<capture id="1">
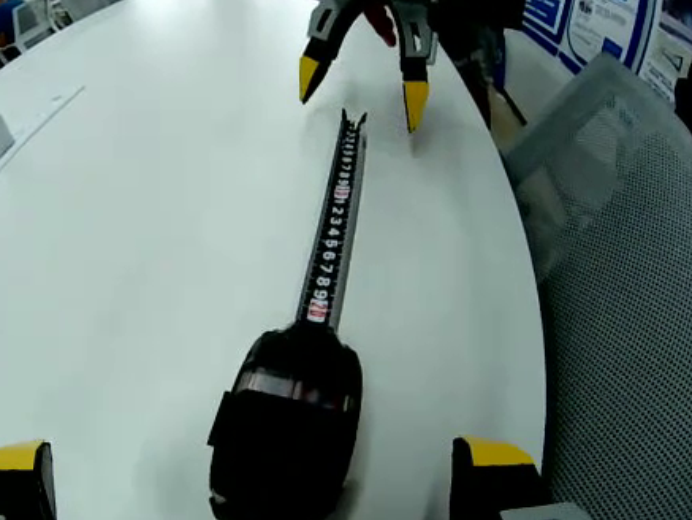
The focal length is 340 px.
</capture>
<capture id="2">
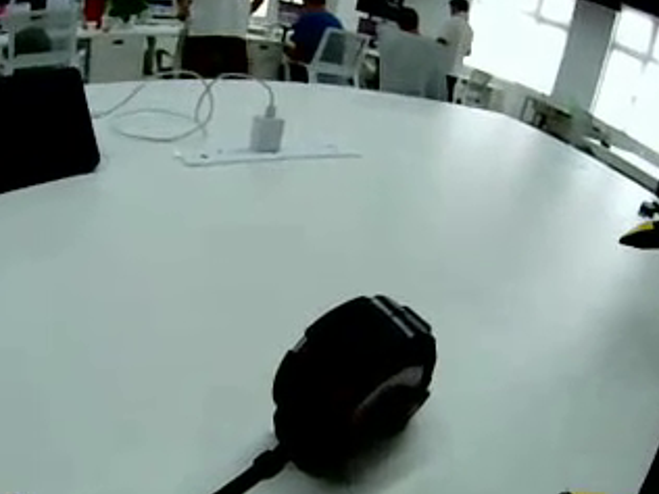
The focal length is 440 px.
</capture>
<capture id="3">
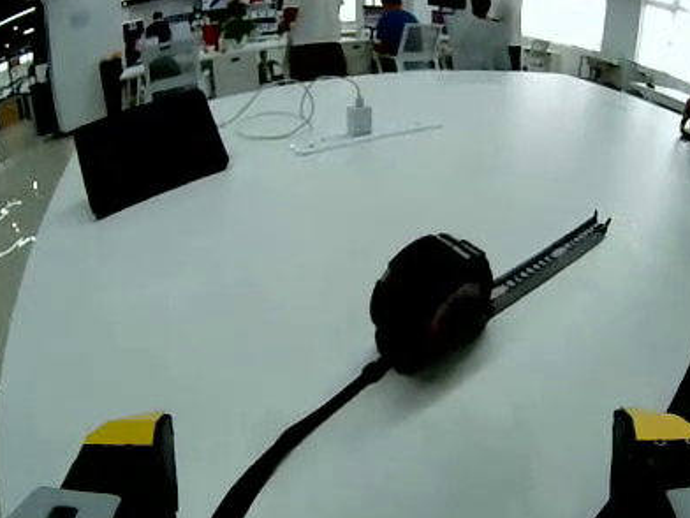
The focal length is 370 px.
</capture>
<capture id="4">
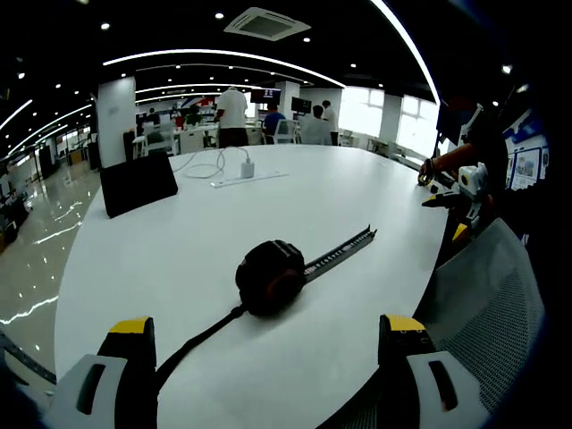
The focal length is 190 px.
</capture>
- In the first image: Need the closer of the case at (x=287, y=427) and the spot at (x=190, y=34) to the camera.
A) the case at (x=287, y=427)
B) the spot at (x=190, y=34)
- A
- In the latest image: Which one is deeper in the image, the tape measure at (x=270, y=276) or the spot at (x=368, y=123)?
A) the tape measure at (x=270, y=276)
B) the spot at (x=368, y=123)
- B
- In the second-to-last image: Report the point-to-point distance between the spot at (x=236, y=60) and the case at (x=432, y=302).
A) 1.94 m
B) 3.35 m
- B
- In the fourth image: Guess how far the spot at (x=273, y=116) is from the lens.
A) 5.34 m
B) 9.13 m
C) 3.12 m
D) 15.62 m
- C
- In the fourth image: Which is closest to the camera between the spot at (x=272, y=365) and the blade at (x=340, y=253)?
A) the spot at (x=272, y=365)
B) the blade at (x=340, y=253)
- A
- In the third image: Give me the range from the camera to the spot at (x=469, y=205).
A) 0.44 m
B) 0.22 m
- A
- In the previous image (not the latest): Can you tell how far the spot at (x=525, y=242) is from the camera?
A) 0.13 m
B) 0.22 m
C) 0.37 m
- C
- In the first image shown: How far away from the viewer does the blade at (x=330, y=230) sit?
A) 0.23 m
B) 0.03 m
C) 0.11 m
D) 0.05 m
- A
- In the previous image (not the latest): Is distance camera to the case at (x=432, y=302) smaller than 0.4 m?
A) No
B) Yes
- B
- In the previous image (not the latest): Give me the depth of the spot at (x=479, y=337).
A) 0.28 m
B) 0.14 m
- A
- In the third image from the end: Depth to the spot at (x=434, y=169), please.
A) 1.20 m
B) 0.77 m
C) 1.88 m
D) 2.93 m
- B
